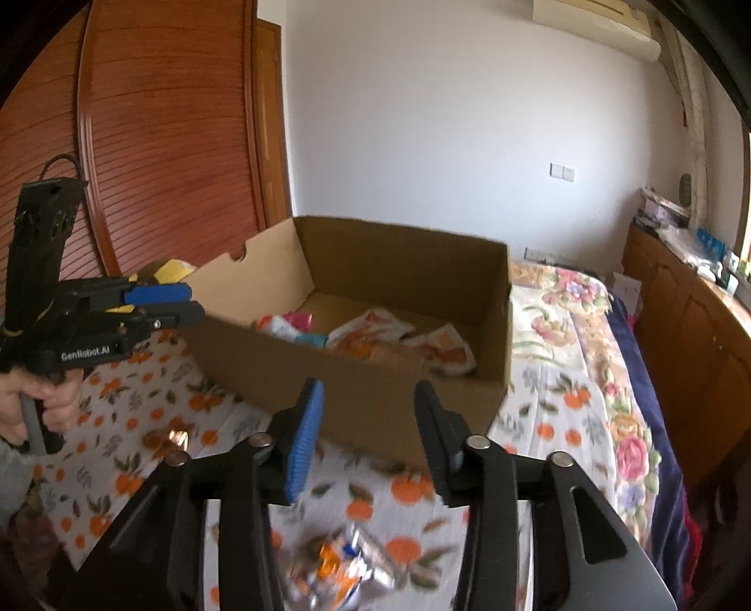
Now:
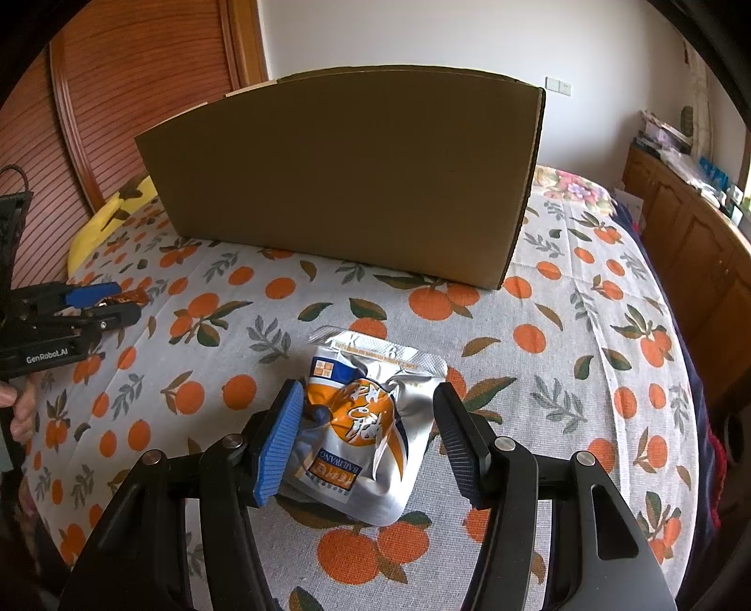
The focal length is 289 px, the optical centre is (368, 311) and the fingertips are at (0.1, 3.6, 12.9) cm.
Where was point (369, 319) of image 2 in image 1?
[360, 503]
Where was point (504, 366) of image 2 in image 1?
[450, 539]
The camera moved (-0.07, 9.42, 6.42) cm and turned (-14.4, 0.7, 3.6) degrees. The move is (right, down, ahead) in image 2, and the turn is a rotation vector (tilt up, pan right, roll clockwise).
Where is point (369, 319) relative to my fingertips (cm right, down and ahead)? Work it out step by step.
Match in image 1: (360, 503)
Lens distortion: too large to triangulate
Depth ~ 16.3 cm
Right of the camera = (x - centre x) * depth / focal length = (369 - 368) * 16.3 / 289 = 0.1 cm
Down from the camera = (y - centre y) * depth / focal length = (319 - 311) * 16.3 / 289 = 0.5 cm
From the fingertips = (right, down, depth) - fingertips = (0.1, 0.5, 16.3) - (0.1, 3.6, 12.9) = (0.0, -3.1, 3.4) cm
Between the fingers? no
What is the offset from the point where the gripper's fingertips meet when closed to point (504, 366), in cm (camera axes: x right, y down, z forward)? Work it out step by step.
Match in image 1: (450, 539)
Lens distortion: too large to triangulate
Depth ~ 13.6 cm
Right of the camera ~ 7.1 cm
Down from the camera ~ 2.9 cm
From the fingertips = (right, down, depth) - fingertips = (7.1, 2.9, 13.6) - (0.1, 3.6, 12.9) = (7.0, -0.7, 0.7) cm
Between the fingers? no
